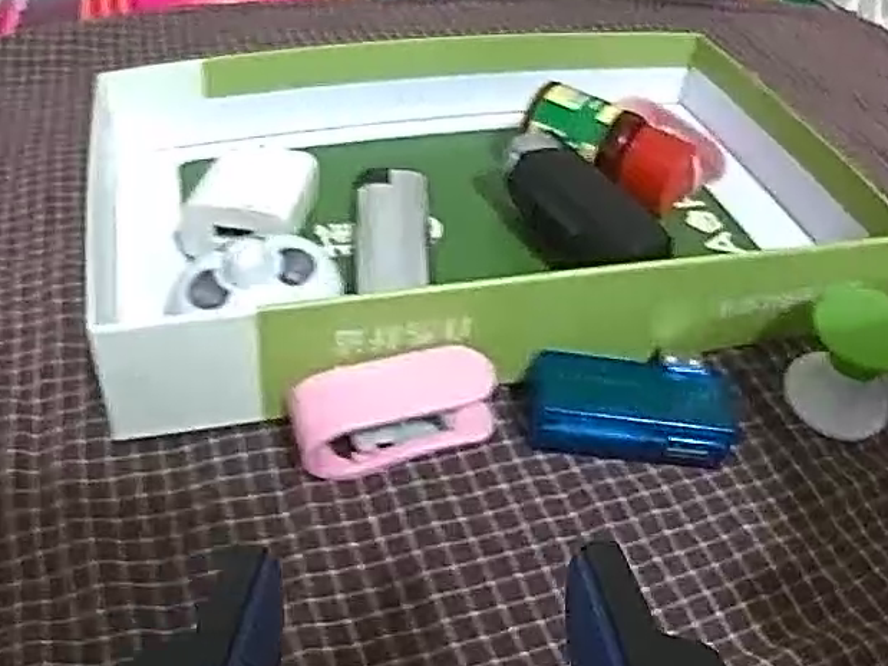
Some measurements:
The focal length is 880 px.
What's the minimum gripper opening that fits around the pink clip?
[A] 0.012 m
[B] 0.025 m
B
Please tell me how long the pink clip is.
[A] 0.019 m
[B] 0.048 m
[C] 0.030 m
B
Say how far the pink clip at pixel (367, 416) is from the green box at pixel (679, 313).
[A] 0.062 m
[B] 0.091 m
B
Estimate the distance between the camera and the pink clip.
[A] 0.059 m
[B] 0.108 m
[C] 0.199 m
C
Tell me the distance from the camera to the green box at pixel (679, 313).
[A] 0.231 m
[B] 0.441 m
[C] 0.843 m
A
